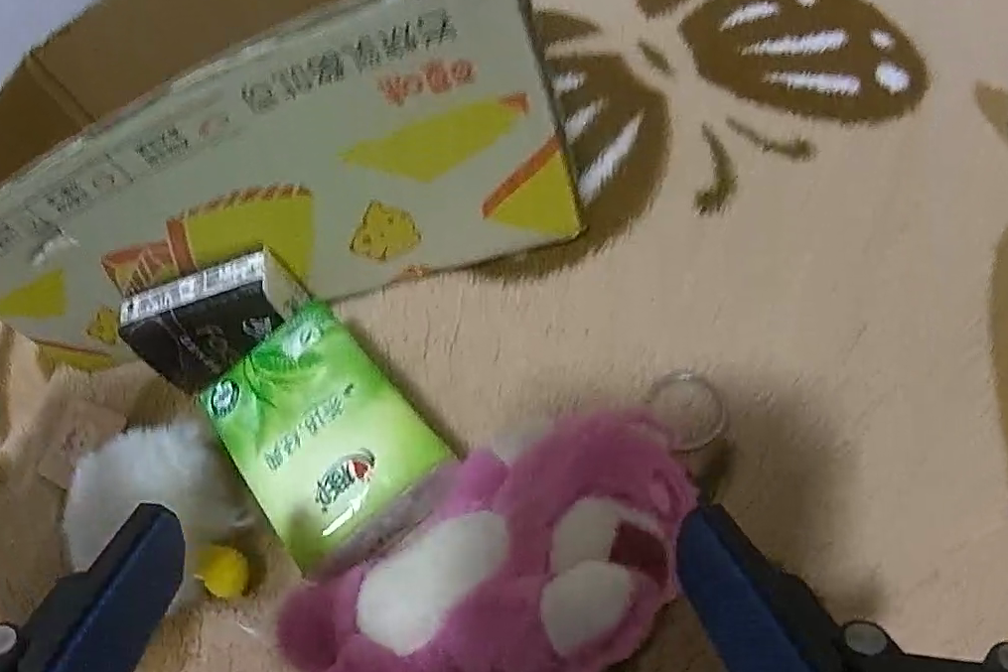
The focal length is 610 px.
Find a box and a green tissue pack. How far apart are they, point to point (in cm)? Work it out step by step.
Box: at (324, 82), depth ≈ 14.3 cm
Green tissue pack: at (319, 432), depth ≈ 16.9 cm
Difference across the image ≈ 9.1 cm
Depth difference = 16.9 − 14.3 = 2.6 cm
Straight-line distance = √(difference across the image² + depth difference²) = √(9.1² + 2.6²) = 9.5 cm
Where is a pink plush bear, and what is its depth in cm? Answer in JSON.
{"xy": [539, 571], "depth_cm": 11.7}
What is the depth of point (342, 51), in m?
0.14
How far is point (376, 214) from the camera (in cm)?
19.0
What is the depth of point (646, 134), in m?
0.22
